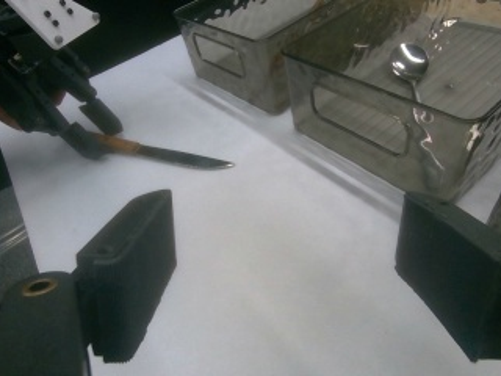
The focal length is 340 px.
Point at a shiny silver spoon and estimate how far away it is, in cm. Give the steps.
Location: (407, 58)
Edge pixels: (392, 68), (423, 74)
Size in the image = √((423 − 392)² + (74 − 68)²) = 32 px
Physical size ≈ 2.9 cm
Depth = focal length × physical size ÷ size in the image = 340 × 2.9 ÷ 32 = 30.8 cm
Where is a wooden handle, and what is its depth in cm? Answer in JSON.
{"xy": [119, 144], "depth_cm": 33.8}
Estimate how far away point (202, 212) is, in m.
0.269
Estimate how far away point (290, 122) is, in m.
0.324
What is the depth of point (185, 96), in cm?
39.5
